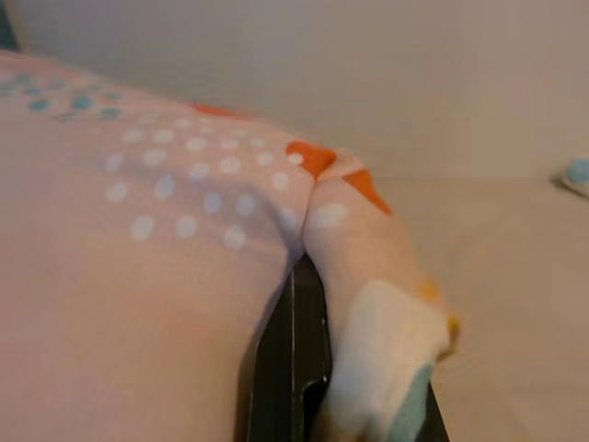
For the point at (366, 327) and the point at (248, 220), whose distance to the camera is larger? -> The point at (248, 220).
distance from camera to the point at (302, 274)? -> 86 mm.
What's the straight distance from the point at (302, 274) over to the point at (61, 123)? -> 95 mm.
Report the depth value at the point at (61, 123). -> 120 mm.
